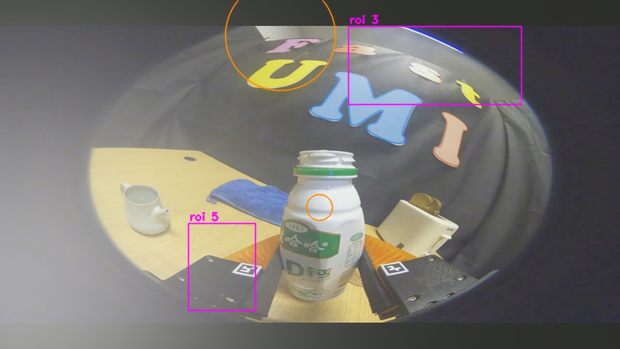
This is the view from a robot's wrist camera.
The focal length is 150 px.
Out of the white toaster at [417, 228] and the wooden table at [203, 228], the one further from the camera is the white toaster.
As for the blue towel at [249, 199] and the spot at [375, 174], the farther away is the spot at [375, 174].
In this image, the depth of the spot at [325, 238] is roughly 3.2 inches.
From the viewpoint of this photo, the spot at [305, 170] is 3.4 inches away.
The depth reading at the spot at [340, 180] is 3.4 inches.
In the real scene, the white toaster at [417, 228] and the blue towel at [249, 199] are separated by 16.4 inches, point to point.
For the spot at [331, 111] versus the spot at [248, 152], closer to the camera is the spot at [331, 111].
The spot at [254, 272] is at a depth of 2.6 inches.
